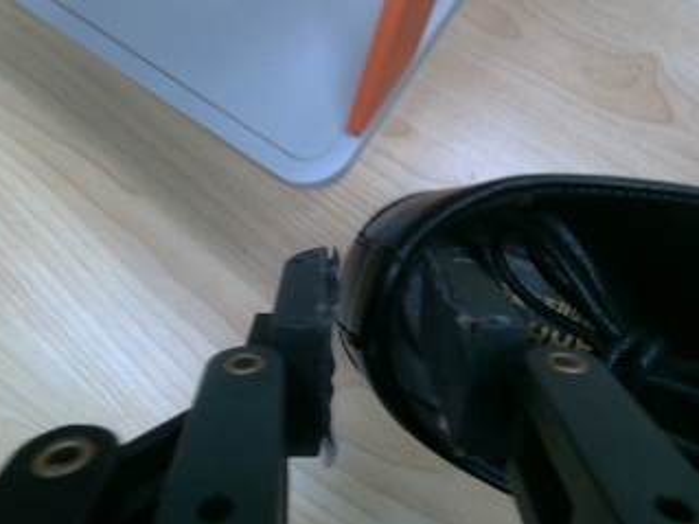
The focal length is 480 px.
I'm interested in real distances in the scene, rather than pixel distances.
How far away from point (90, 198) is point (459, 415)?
0.209 m

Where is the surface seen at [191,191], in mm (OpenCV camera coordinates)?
(-72, -32, 216)

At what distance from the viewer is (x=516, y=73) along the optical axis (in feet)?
0.642

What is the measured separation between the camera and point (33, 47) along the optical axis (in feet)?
0.759

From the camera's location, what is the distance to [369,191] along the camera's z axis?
204mm

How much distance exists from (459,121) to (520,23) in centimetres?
4.7

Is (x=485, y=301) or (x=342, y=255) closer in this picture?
(x=485, y=301)

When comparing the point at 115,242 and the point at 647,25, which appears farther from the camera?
the point at 115,242

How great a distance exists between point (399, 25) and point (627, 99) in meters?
0.100

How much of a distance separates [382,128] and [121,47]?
0.126m

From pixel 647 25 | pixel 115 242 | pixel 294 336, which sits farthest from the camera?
pixel 115 242

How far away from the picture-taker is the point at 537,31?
0.195 m

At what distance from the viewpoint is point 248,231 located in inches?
8.30

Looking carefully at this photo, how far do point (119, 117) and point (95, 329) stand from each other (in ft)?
0.332

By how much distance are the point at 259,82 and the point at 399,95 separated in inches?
2.39

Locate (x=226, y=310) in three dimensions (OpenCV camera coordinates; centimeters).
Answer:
(-5.5, 2.1, 21.1)

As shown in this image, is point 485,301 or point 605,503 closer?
point 605,503

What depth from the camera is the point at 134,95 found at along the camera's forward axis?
22.2 centimetres

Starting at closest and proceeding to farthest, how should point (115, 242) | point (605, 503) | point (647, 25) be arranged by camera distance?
1. point (605, 503)
2. point (647, 25)
3. point (115, 242)

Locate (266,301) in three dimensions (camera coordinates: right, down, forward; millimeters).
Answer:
(-37, 17, 208)

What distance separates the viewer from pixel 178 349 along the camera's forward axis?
214mm

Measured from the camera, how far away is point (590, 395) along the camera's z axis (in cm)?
6.4

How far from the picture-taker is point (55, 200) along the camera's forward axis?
0.743ft
